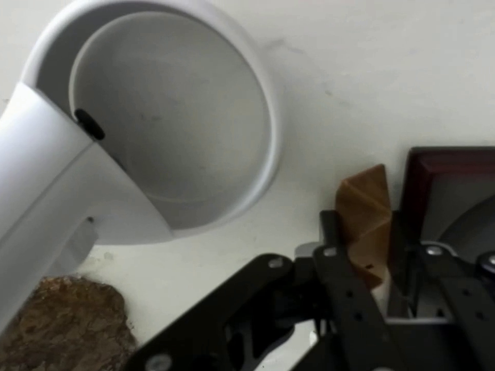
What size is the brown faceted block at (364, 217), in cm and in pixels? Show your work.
Actual span ~ 4.9 cm
Edge pixels: (357, 173), (375, 286)
Apparent span = sqrt((375 - 357)**2 + (286 - 173)**2) = 114 px
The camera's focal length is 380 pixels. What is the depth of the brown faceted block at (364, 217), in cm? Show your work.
Distance from the camera = focal length * actual span / apparent span = 380 * 4.9 / 114 = 16.3 cm
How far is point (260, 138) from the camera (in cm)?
16.1
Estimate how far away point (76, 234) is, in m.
0.105
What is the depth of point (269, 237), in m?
0.185
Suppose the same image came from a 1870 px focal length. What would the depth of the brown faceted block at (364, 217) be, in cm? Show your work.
Distance from the camera = focal length * actual span / apparent span = 1870 * 4.9 / 114 = 80.4 cm
